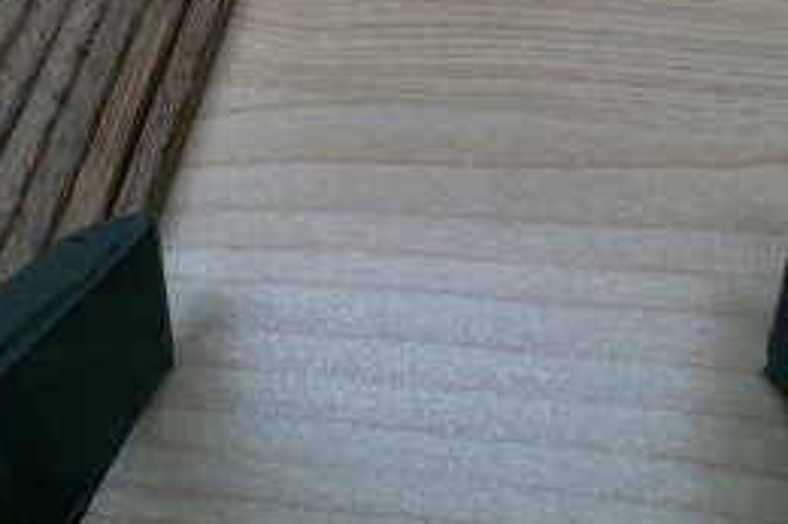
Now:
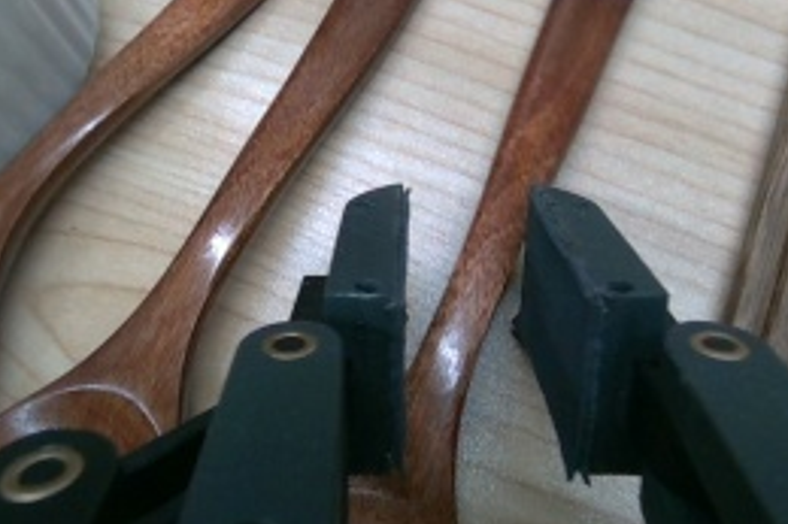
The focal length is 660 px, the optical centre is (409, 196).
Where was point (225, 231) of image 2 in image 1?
out of view
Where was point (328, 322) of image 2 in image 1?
on the gripper
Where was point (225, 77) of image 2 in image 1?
out of view
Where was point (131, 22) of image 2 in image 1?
out of view
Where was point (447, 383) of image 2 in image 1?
out of view
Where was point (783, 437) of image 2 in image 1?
on the gripper
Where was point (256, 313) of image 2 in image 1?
out of view
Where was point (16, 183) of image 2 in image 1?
out of view
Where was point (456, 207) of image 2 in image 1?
out of view
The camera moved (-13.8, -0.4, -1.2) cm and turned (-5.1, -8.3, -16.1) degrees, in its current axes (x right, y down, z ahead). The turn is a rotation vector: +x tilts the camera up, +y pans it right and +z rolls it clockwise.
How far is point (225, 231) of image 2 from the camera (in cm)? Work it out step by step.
In image 1: out of view, so can't triangulate
Depth by eye ≈ 11.0 cm
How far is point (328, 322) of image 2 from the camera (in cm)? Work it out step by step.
In image 1: it moves with the camera, so can't triangulate
Depth by eye ≈ 7.2 cm
